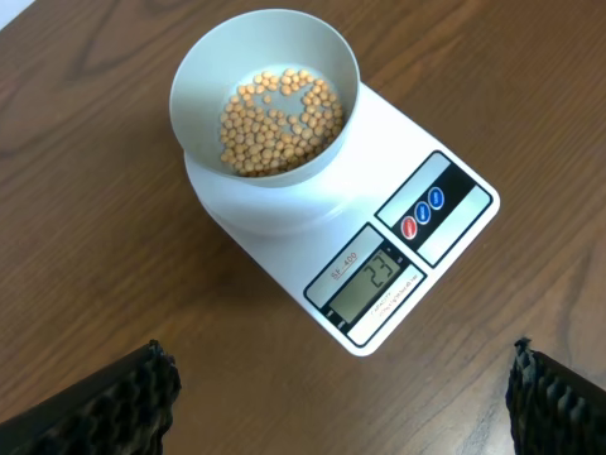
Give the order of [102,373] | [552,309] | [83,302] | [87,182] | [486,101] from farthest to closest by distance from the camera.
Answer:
[87,182]
[83,302]
[486,101]
[552,309]
[102,373]

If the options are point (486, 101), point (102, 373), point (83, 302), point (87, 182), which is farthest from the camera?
point (87, 182)

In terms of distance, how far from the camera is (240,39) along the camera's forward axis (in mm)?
277

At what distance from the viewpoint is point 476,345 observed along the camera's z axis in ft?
0.88

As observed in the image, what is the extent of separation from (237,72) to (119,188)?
0.14m

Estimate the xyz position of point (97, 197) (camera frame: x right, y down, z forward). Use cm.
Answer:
(-16.8, -2.5, 35.6)

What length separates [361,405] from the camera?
10.80 inches

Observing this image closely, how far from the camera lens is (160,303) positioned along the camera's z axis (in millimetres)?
321

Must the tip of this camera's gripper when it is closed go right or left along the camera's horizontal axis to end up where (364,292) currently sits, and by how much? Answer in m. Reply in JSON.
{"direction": "right", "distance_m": 0.033}

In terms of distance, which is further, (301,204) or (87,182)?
(87,182)

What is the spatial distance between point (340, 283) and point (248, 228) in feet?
0.24

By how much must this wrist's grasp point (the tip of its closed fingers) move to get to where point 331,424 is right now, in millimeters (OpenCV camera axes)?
(10, 99, 180)

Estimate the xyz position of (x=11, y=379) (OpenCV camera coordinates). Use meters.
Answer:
(-0.216, 0.114, 0.328)

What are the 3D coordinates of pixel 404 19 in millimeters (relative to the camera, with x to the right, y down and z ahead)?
(88, -180, 346)

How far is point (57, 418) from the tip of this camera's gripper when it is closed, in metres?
0.06

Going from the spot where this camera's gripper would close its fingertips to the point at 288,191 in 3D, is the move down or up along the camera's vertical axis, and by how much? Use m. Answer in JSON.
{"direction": "up", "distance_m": 0.058}

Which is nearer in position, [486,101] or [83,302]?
[486,101]

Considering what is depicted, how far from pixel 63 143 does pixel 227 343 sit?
23.1 cm

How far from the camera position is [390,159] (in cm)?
29.3

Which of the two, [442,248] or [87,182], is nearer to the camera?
[442,248]

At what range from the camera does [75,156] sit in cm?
37.2

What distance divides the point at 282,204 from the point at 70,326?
192mm

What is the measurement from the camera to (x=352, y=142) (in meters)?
0.29

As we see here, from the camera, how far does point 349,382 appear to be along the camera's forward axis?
0.918 ft

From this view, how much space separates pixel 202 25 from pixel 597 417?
0.41m

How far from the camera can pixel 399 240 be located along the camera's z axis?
0.28 meters

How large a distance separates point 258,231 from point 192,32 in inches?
8.54
